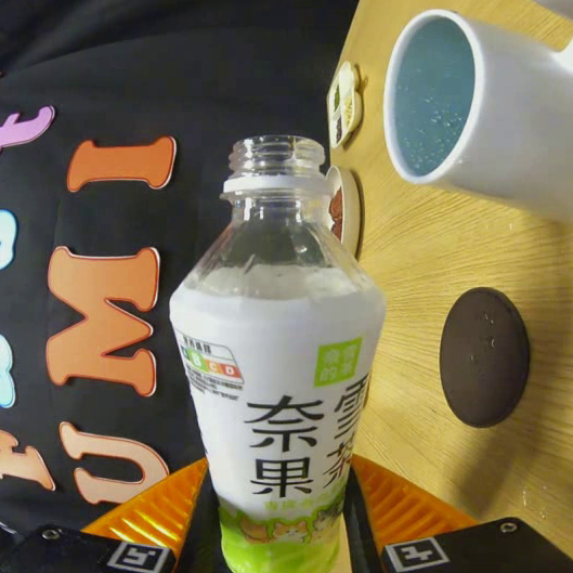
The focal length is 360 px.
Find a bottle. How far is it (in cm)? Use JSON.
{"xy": [277, 303], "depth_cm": 7.7}
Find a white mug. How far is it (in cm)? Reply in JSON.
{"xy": [547, 125], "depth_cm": 6.2}
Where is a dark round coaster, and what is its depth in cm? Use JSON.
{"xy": [484, 344], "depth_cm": 20.9}
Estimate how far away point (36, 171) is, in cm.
76.2
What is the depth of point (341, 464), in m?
0.10
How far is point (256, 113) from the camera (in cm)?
76.2
